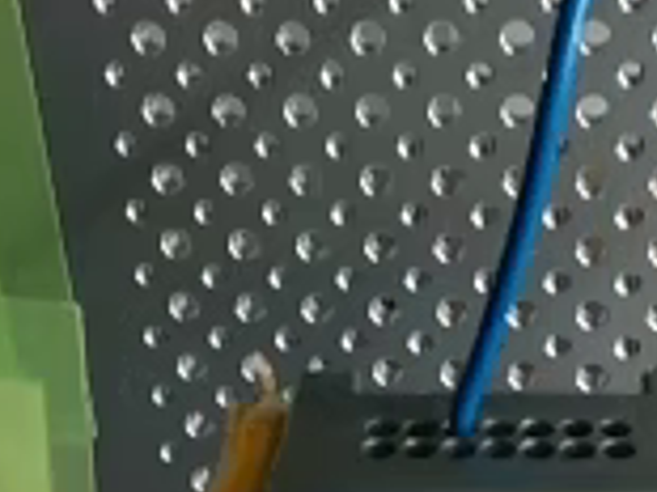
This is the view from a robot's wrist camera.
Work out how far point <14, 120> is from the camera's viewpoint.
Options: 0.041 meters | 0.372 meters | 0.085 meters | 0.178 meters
0.372 meters

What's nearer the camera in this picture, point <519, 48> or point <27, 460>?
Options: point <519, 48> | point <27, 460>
point <519, 48>

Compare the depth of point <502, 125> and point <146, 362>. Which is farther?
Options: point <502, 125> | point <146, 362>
point <146, 362>

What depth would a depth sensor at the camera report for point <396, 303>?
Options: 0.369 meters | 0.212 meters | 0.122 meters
0.369 meters

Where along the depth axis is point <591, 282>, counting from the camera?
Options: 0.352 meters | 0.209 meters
0.352 meters

